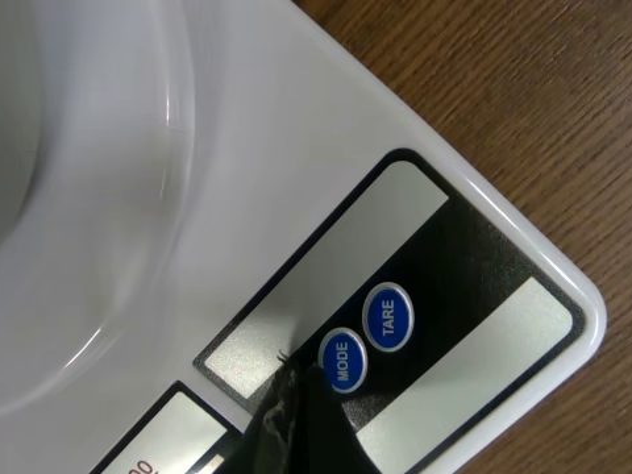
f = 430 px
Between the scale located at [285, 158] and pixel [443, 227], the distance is 1.4 inches.
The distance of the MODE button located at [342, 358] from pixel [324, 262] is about 0.9 inches.
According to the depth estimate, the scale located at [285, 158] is 3.5 inches from the camera.
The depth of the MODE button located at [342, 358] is 3.8 inches.
